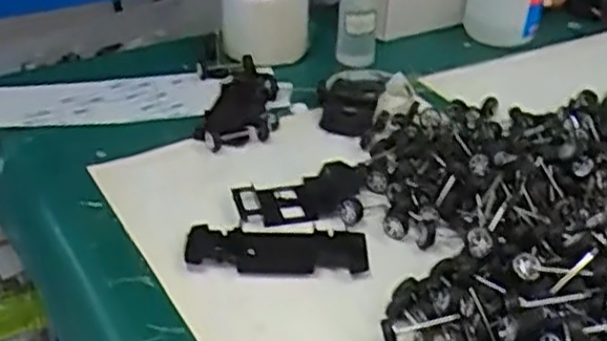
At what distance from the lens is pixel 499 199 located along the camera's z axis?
1.793 feet

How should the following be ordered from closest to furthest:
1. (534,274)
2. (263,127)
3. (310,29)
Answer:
(534,274), (263,127), (310,29)

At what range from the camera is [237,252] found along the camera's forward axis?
1.731ft

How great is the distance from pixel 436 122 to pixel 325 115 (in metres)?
0.10

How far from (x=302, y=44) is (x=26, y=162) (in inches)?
12.27

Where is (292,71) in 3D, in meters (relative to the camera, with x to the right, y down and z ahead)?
(-0.011, -0.099, 0.769)

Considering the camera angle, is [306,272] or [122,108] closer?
[306,272]

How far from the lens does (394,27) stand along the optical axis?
0.84 m

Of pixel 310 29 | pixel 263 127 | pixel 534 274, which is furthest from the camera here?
pixel 310 29

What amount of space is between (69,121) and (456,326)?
0.41 metres

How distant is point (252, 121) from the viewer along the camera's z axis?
658 mm

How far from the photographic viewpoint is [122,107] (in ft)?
2.33

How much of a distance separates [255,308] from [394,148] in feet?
0.69

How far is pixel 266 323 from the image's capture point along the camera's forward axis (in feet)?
1.55

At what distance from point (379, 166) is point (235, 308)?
0.19 m

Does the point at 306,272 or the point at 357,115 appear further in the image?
the point at 357,115

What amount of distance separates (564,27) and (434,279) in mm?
581

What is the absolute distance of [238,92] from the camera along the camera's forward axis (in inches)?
27.34

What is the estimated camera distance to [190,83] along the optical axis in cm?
75.6

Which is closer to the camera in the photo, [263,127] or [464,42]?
[263,127]

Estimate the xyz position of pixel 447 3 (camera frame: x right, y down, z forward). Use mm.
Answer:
(164, -190, 875)

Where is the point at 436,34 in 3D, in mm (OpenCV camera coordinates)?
(146, -150, 843)

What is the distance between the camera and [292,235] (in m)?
0.55
